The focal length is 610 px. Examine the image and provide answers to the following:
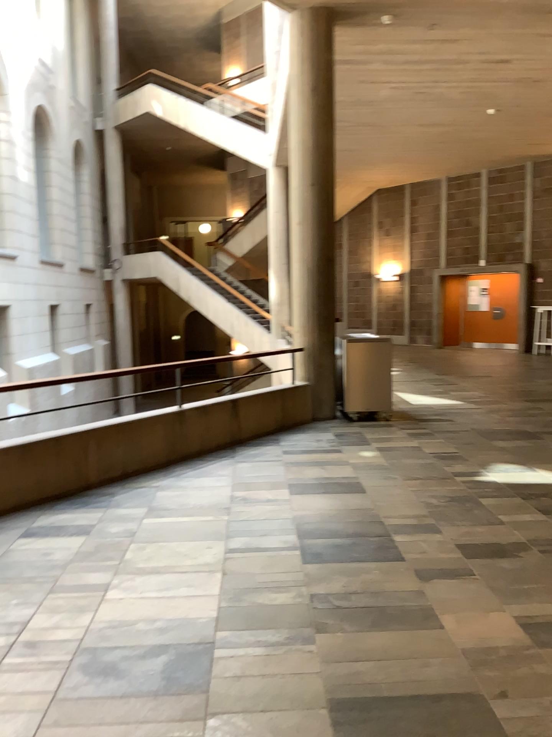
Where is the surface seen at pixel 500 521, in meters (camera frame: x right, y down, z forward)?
(1.48, 1.06, 4.03)

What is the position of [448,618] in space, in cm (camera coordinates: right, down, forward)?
(81, 120, 284)

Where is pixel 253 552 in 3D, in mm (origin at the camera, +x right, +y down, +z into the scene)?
(-130, 1142, 3635)

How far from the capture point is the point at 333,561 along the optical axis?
349 cm

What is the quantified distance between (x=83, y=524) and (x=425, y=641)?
8.07 feet

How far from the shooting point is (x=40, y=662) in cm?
258

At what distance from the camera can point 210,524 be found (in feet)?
13.5

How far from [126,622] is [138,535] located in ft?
3.48

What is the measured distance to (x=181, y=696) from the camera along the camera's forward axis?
236 centimetres

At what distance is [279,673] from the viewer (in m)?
2.47

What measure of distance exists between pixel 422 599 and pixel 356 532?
0.90 meters

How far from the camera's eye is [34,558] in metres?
3.63

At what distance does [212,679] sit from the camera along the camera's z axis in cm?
245

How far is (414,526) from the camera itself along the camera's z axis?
3975 millimetres

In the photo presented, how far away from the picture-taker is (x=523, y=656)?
8.34 feet

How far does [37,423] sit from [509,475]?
3.77m
